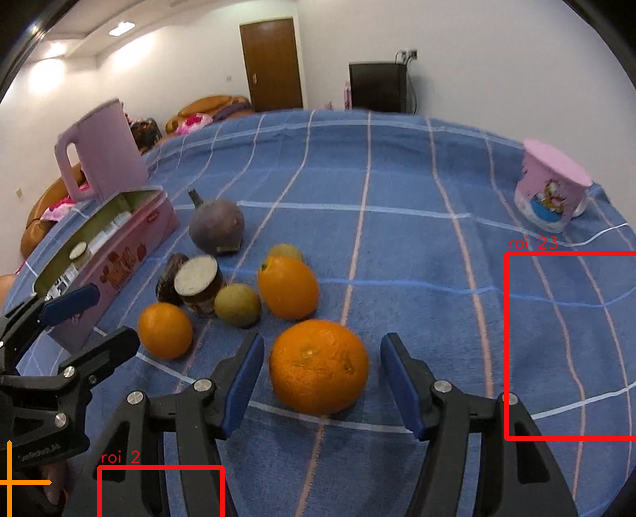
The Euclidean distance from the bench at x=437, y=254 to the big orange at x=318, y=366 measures 13.1 cm.
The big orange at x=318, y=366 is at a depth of 9.5 cm.
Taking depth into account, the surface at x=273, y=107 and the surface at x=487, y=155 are 430.3 cm apart.
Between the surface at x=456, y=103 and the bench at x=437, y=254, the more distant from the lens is the surface at x=456, y=103.
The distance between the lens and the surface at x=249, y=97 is 317.6 cm.
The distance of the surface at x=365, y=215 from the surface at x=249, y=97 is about 431.6 cm.
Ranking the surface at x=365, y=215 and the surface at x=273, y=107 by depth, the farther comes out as the surface at x=273, y=107.
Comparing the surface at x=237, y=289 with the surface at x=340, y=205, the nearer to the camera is the surface at x=237, y=289.
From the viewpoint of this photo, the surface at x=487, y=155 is 25.1 cm away.
